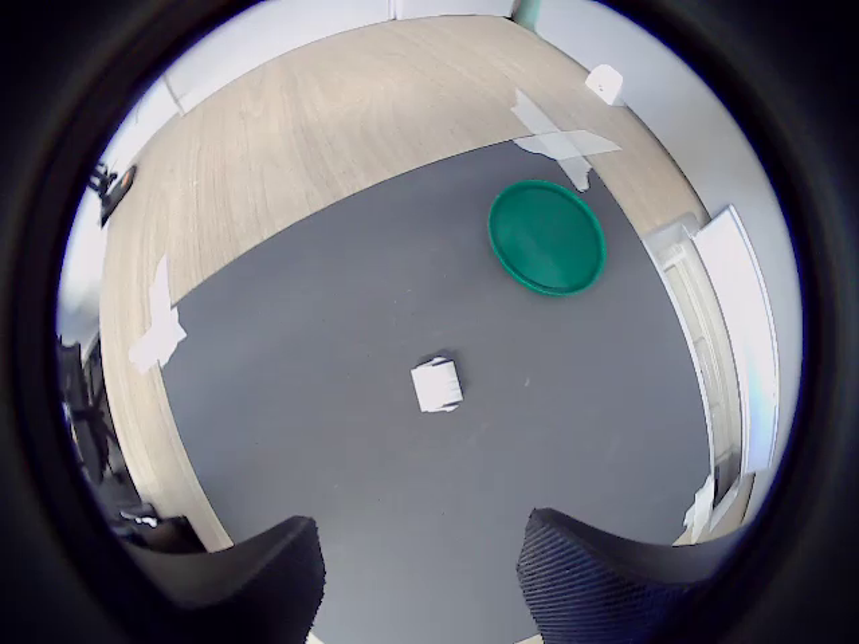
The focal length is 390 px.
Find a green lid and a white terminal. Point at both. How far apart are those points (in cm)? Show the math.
Green lid: at (546, 238), depth ≈ 24.2 cm
White terminal: at (436, 384), depth ≈ 21.3 cm
Difference in the image plane ≈ 11.9 cm
Depth difference = 24.2 − 21.3 = 2.9 cm
Total distance = √(difference in the image plane² + depth difference²) = √(11.9² + 2.9²) = 12.2 cm
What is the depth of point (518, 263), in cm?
23.7
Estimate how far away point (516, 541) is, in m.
0.205
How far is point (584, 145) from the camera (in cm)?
26.5
